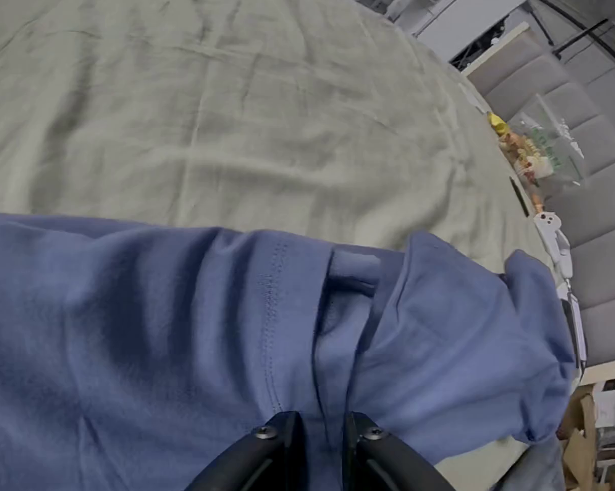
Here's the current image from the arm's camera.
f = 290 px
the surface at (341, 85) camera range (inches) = 11.4
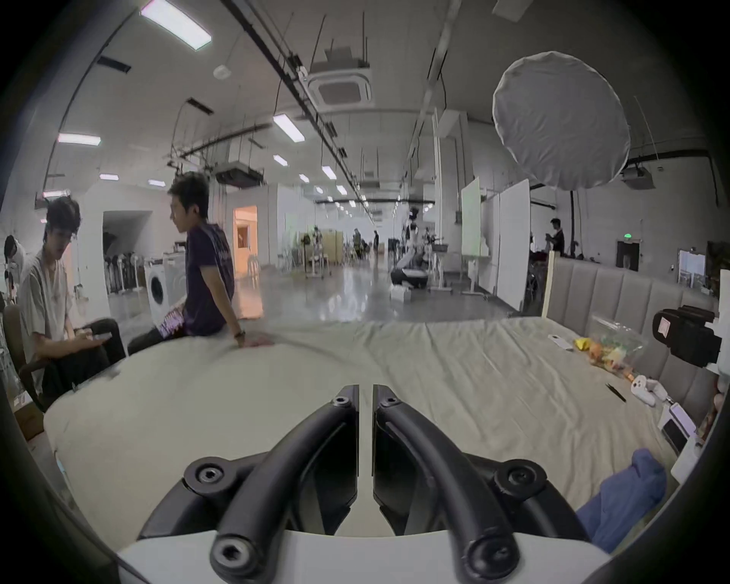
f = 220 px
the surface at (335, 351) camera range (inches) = 29.1
